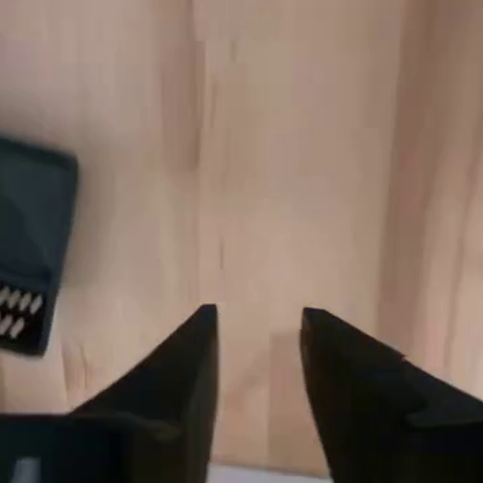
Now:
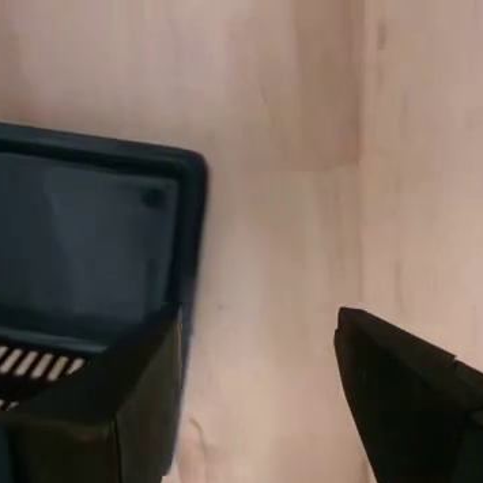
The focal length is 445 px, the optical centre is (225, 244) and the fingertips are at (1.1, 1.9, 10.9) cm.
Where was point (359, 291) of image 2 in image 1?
[196, 259]
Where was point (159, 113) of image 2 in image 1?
[68, 122]
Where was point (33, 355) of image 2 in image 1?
out of view
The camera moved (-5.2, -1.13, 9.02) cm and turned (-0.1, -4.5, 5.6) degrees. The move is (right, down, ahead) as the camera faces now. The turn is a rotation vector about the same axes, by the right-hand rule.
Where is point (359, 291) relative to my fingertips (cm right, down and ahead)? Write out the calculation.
Match in image 1: (196, 259)
Lens distortion: small
With the camera's turn undone = (196, 259) rotated by (0.1, 4.5, -5.6) degrees = (232, 259)
Disparity in x = 232 − 359 = -127 px
Pixels from centre = 232 − 225 = 7 px
Depth = (focal length × move right − pixels from centre × move ahead) ÷ disparity = (445 × (-5.2) − 7 × 9.02) ÷ (-127) = (-2314 − 63.14) ÷ (-127) = -2377.14 ÷ (-127) = 18.7 cm
Right of the camera = (x − centre x) × depth ÷ focal length = (359 − 225) × 18.7 ÷ 445 = 5.6 cm
Down from the camera = (y − centre y) × depth ÷ focal length = (291 − 244) × 18.7 ÷ 445 = 2.0 cm
Offset = (right, down, depth) − fingertips = (5.6, 2.0, 18.7) − (1.1, 1.9, 10.9) = (4.5, 0.1, 7.8) cm
Between the fingers? no
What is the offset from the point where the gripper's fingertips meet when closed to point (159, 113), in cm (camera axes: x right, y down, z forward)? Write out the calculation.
Match in image 1: (68, 122)
Lens distortion: small
With the camera's turn undone = (68, 122) rotated by (0.1, 4.5, -5.6) degrees = (95, 138)
Disparity in x = 95 − 159 = -64 px
Pixels from centre = 95 − 225 = -130 px
Depth = (focal length × move right − pixels from centre × move ahead) ÷ disparity = (445 × (-5.2) − (-130) × 9.02) ÷ (-64) = (-2314 − (-1172.6)) ÷ (-64) = -1141.4 ÷ (-64) = 17.8 cm
Right of the camera = (x − centre x) × depth ÷ focal length = (159 − 225) × 17.8 ÷ 445 = -2.6 cm
Down from the camera = (y − centre y) × depth ÷ focal length = (113 − 244) × 17.8 ÷ 445 = -5.2 cm
Offset = (right, down, depth) − fingertips = (-2.6, -5.2, 17.8) − (1.1, 1.9, 10.9) = (-3.7, -7.1, 6.9) cm
Between the fingers? no
